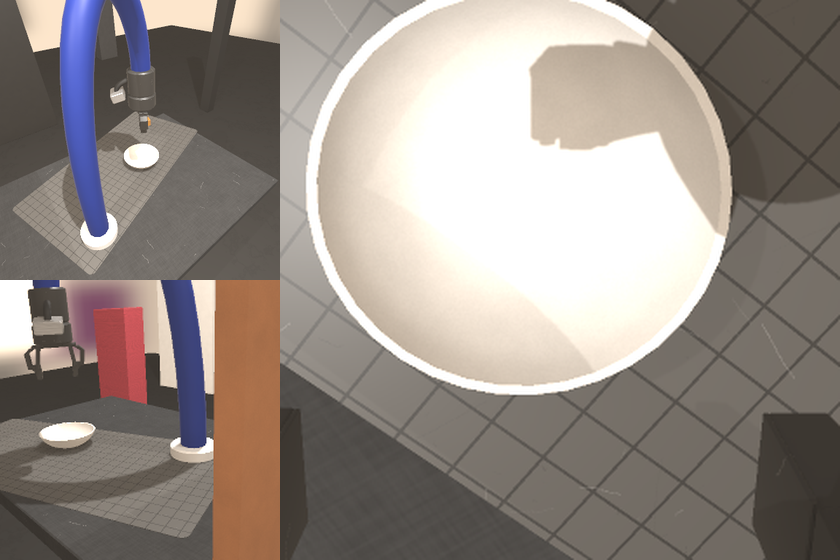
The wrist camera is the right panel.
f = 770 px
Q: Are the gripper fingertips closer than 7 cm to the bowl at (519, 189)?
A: No
